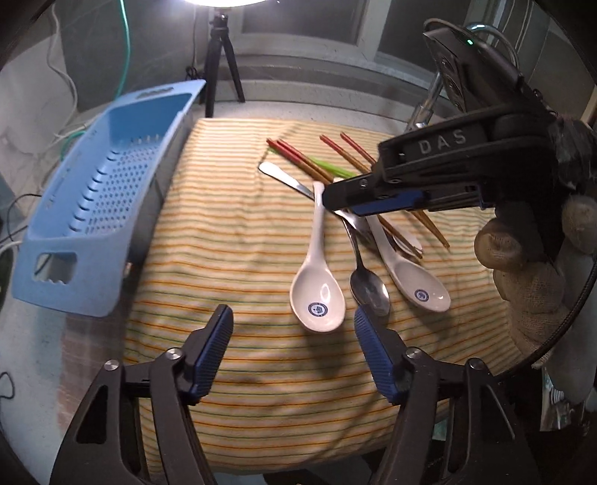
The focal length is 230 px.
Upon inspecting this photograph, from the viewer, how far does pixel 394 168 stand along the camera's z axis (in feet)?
0.289

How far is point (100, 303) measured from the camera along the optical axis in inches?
4.44

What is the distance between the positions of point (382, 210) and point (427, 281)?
3.60 inches

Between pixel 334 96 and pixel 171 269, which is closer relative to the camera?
pixel 171 269

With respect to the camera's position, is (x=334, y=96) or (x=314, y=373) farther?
(x=334, y=96)

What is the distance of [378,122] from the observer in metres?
0.451

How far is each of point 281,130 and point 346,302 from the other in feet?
0.831

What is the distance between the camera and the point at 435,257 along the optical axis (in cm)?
22.0

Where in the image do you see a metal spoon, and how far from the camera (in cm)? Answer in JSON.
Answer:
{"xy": [368, 287], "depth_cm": 19.4}

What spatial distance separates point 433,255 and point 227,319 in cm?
22.1

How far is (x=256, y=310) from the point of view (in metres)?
0.171

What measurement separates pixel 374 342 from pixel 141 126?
0.434 metres

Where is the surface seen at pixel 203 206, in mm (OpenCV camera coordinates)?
(-92, -42, 217)

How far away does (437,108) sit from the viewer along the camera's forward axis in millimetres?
451

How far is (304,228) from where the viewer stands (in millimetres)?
222

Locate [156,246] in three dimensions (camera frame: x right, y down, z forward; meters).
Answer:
(-0.132, -0.002, 0.192)

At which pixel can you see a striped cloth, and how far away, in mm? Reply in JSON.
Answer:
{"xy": [239, 239], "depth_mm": 206}

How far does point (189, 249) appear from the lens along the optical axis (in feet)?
0.617

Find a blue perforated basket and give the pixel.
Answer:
(93, 194)

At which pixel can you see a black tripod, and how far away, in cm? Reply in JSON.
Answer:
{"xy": [213, 62], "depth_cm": 28.7}

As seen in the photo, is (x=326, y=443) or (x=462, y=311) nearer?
(x=326, y=443)
